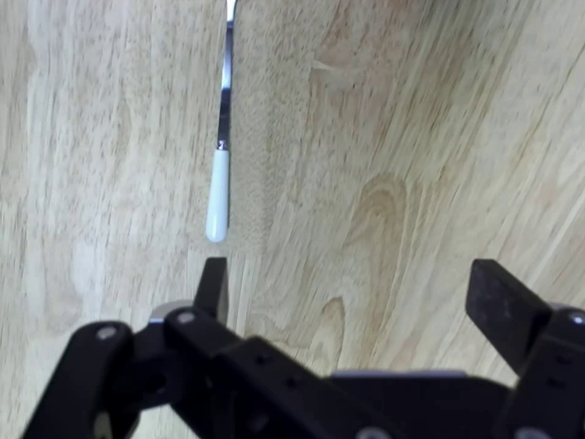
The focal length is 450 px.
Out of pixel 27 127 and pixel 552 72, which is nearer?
pixel 27 127

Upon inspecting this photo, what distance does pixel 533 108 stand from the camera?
27.9 centimetres

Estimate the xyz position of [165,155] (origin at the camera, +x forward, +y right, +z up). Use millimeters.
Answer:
(266, -77, 39)

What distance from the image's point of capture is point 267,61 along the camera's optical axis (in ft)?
0.821

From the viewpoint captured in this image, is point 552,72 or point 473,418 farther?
point 552,72

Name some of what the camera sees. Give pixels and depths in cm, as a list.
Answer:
- slim silvery metal spoon (223, 124): 25.9 cm

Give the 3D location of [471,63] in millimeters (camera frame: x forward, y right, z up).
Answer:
(263, 102, 90)

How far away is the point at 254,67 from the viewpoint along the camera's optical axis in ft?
0.823

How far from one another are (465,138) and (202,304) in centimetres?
21.9

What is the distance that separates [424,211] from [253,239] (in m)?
0.114

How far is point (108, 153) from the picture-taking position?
262 mm

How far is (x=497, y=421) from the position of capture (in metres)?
0.075

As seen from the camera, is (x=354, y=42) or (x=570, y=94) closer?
(x=354, y=42)

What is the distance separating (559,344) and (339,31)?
19.9 cm

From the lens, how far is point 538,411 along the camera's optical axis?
0.253ft

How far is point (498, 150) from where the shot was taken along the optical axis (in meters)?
0.288

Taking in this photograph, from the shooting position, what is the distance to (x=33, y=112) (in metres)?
0.248

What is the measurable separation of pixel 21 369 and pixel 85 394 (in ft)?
0.978
